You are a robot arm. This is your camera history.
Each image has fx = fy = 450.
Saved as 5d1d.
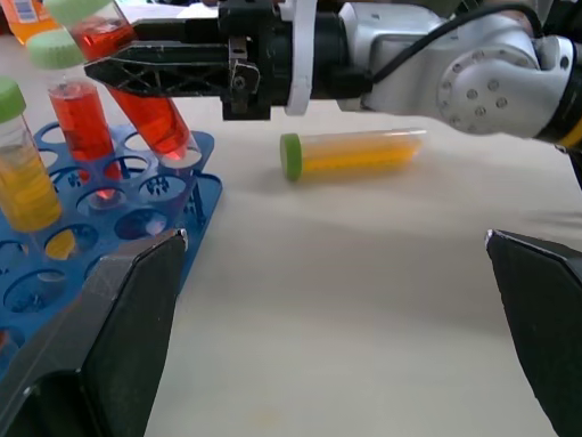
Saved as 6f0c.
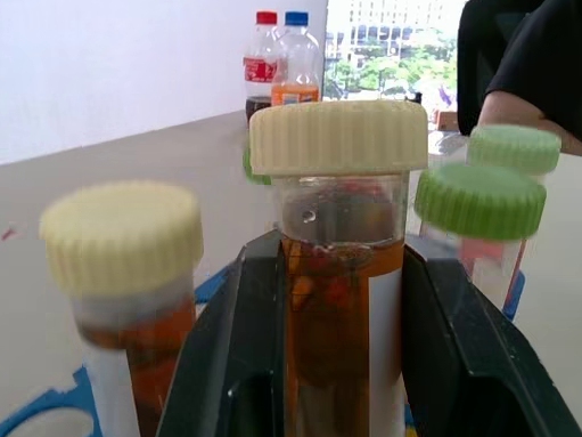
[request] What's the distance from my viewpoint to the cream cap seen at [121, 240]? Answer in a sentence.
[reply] From the viewpoint of this photo, the cream cap seen at [121, 240] is 9.2cm away.
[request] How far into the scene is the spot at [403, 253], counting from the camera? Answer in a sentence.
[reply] The estimated depth of the spot at [403, 253] from the camera is 8.5cm.
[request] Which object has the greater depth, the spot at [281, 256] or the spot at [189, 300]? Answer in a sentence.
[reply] Between the spot at [281, 256] and the spot at [189, 300], the more distant from the lens is the spot at [189, 300].
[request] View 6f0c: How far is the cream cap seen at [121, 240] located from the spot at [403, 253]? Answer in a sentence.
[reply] The cream cap seen at [121, 240] and the spot at [403, 253] are 5.6cm apart.
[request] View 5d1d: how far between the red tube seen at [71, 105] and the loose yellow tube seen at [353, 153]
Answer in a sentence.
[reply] Between the red tube seen at [71, 105] and the loose yellow tube seen at [353, 153], the distance is 20.5cm.
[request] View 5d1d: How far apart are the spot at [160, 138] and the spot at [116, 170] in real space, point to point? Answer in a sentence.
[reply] Going straight from the spot at [160, 138] to the spot at [116, 170] covers 4.6cm.
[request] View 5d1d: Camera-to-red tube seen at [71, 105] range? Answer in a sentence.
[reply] The picture puts the red tube seen at [71, 105] at a depth of 28.7cm.
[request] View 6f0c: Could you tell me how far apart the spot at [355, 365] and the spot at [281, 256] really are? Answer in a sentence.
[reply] The vector from the spot at [355, 365] to the spot at [281, 256] has a length of 2.4cm.
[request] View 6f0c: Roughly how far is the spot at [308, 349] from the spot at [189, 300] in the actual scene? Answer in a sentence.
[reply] The spot at [308, 349] and the spot at [189, 300] sit about 3.9cm from each other.
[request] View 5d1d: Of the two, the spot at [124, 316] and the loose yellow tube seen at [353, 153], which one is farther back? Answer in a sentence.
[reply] Seen from the camera, of the spot at [124, 316] and the loose yellow tube seen at [353, 153] the further one is the loose yellow tube seen at [353, 153].
